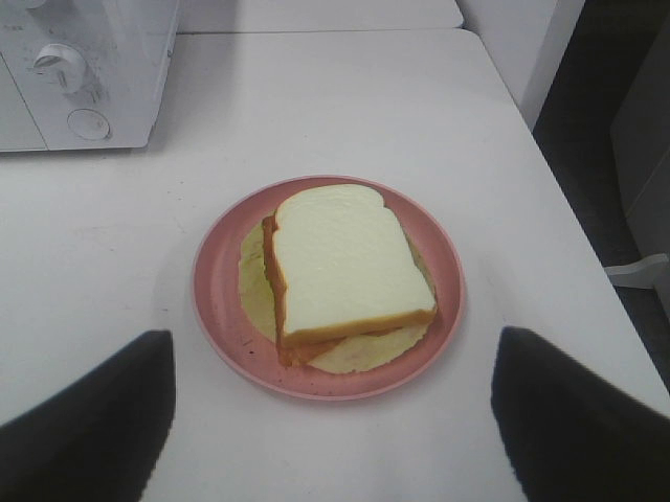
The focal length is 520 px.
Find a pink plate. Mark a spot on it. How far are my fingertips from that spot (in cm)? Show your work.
Where the fingertips would meet: pixel (336, 366), depth ~ 12.0 cm
Pink plate: pixel (215, 303), depth ~ 39.7 cm
Ahead = object depth - fingertip depth = 39.7 - 12.0 = 27.7 cm
Right of the fingertips ~ -9.1 cm
Down from the fingertips ~ 2.4 cm
Straight-line distance = sqrt(ahead**2 + right**2 + down**2) = sqrt(27.7**2 + (-9.1)**2 + 2.4**2) = 29.3 cm
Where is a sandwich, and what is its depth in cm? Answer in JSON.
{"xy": [345, 267], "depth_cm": 37.4}
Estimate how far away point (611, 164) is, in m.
1.624
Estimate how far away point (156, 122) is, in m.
0.559
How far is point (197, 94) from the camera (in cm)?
59.4
